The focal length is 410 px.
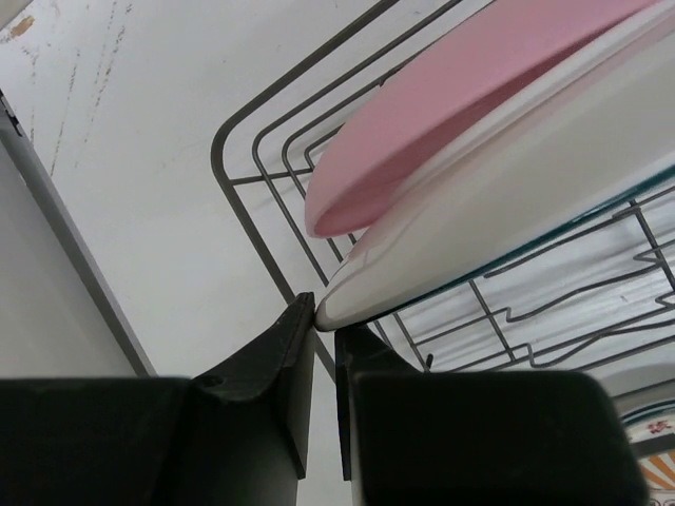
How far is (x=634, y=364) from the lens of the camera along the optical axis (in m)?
0.297

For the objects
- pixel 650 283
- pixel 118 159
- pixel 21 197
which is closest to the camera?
pixel 650 283

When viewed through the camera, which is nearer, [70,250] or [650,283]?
[650,283]

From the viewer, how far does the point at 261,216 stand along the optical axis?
34.9cm

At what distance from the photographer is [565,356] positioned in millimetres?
309

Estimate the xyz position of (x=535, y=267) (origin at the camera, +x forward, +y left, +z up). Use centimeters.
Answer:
(29.9, -14.2, -0.6)

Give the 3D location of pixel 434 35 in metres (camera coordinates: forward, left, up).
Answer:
(0.281, -0.064, 0.153)

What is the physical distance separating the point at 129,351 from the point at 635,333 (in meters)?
0.514

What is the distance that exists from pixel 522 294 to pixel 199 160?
283mm

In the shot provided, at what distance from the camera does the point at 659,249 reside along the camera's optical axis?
0.275 meters

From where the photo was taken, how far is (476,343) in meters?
0.325

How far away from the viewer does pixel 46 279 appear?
1.494 ft

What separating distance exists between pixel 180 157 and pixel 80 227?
0.459 feet

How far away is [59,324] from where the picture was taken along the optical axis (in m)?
0.449

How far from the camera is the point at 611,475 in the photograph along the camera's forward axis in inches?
1.15

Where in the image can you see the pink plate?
(454, 95)

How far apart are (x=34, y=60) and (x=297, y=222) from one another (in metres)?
0.289

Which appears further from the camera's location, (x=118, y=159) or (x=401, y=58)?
(x=118, y=159)
